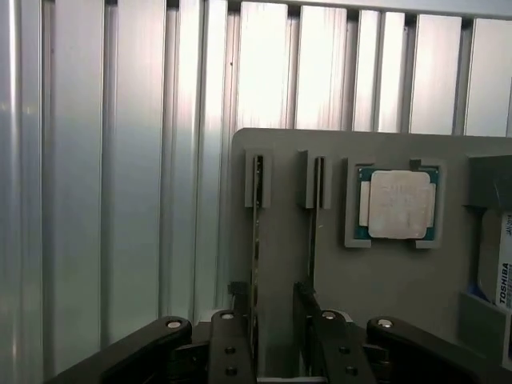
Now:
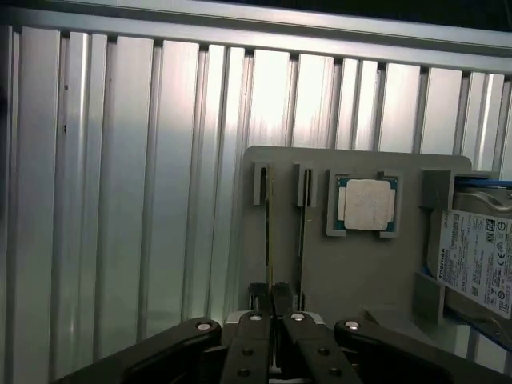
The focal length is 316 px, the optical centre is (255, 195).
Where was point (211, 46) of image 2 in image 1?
[183, 1]
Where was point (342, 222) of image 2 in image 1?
[366, 228]
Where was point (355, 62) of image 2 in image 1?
[375, 14]
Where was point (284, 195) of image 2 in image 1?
[286, 195]
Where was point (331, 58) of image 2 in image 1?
[343, 11]
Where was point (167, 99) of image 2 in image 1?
[127, 72]
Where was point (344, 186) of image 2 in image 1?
[368, 179]
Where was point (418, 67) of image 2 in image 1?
[458, 19]
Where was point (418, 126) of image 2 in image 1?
[459, 99]
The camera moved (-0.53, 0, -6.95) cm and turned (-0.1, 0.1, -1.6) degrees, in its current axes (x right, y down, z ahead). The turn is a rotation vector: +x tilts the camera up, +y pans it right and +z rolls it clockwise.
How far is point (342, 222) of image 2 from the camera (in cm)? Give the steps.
Match in image 1: (366, 228)
Lens distortion: small
Corrected for the turn = (366, 228) rotated by (0.1, -0.1, 1.6) degrees = (364, 230)
Parallax in x = 364 - 342 = 22 px
Pixels from centre = 364 - 255 = 109 px
Depth = (focal length * move right - pixels from centre * move ahead) / parallax = (316 * (-0.53) - 109 * (-6.95)) / 22 = (-167.48 - (-757.55)) / 22 = 590.07 / 22 = 26.8 cm
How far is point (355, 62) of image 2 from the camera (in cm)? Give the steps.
Match in image 1: (375, 14)
Lens distortion: small
Corrected for the turn = (375, 14) rotated by (0.1, -0.1, 1.6) degrees = (380, 17)
Parallax in y = 17 - 62 = -45 px
Pixels from centre = 17 - 195 = -178 px
Depth = (focal length * move down - pixels from centre * move ahead) / parallax = (316 * 0 - (-178) * (-6.95)) / (-45) = (0 - 1237.1) / (-45) = -1237.1 / (-45) = 27.5 cm
